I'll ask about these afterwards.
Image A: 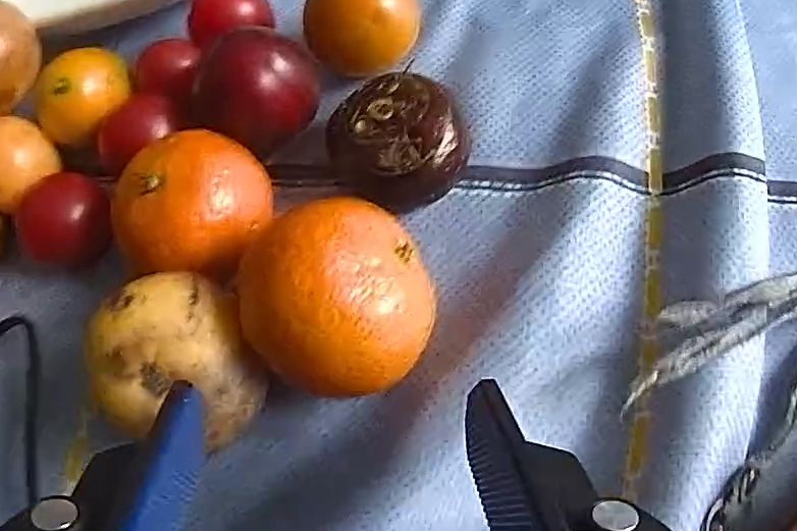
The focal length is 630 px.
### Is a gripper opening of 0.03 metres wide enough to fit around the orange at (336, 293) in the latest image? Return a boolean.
False

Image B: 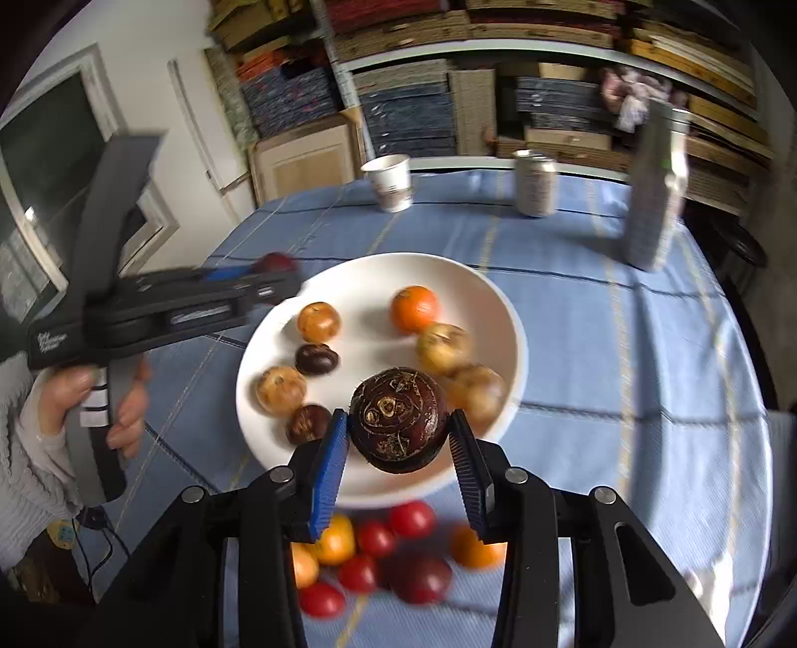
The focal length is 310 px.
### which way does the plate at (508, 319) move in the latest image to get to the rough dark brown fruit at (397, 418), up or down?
Down.

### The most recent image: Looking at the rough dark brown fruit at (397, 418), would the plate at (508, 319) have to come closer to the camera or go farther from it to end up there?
Closer.

